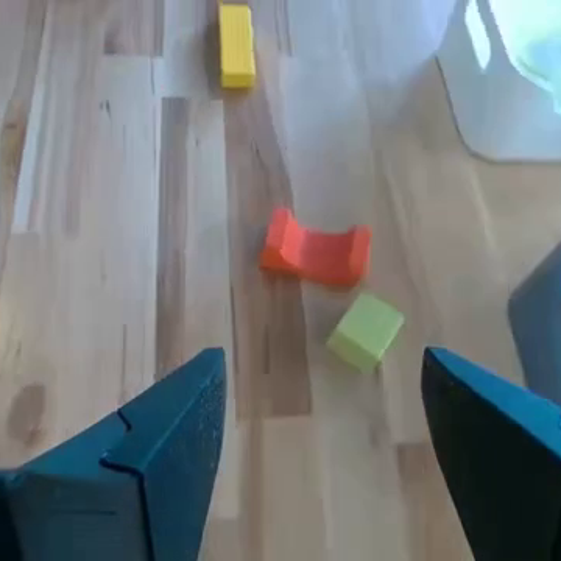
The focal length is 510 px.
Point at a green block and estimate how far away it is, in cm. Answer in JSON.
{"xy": [363, 334], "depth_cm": 28.0}
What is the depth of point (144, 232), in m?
0.317
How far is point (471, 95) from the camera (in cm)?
36.4
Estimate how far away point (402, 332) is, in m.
0.315
